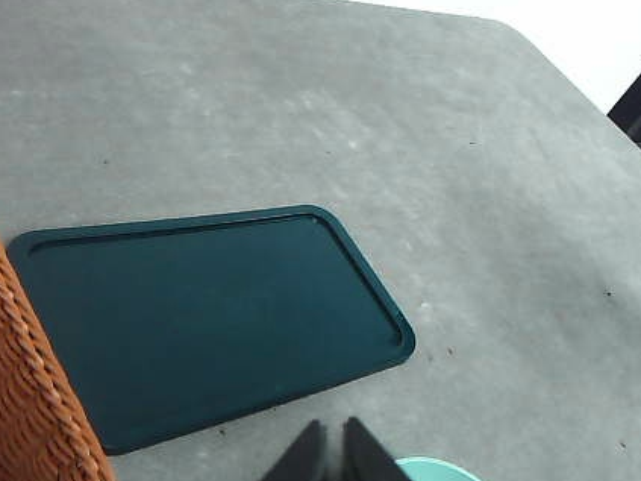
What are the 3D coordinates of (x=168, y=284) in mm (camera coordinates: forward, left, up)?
(478, 105, -31)

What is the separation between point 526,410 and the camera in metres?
0.54

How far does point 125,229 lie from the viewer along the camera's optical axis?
1.617 feet

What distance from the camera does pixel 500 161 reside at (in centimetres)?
82.6

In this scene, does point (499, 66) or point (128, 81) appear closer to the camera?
point (128, 81)

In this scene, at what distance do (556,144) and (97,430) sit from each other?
737 millimetres

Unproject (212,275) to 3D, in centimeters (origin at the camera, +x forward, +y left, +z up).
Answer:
(50.2, 7.8, -2.6)

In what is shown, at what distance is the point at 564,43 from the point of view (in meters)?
1.30

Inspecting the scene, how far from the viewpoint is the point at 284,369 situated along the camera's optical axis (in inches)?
18.35

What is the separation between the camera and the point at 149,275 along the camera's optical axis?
0.48 m

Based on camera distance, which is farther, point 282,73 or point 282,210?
point 282,73

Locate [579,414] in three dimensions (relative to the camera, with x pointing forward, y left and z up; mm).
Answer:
(566, -217, -146)

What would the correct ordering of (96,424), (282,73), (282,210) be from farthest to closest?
(282,73) > (282,210) > (96,424)

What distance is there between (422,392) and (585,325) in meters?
0.24

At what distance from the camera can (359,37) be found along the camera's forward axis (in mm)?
899

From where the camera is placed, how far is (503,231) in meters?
0.72

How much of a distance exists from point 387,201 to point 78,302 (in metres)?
0.33

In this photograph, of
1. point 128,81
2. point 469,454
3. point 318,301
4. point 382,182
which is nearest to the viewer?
point 469,454

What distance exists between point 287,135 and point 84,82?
18.8cm

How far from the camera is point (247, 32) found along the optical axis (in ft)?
2.58

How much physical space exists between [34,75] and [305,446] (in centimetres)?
55.2

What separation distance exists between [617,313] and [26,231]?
55.9 centimetres

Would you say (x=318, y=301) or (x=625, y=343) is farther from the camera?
(x=625, y=343)
